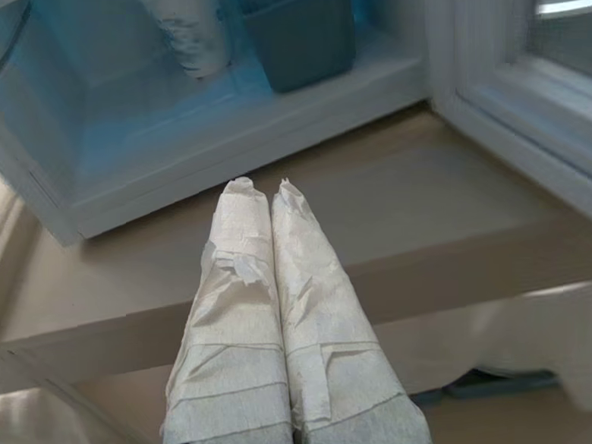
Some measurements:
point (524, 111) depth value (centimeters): 32.8
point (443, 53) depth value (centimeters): 35.9
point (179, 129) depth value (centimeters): 43.4
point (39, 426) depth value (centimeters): 72.2
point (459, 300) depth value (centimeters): 40.6
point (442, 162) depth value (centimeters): 40.0
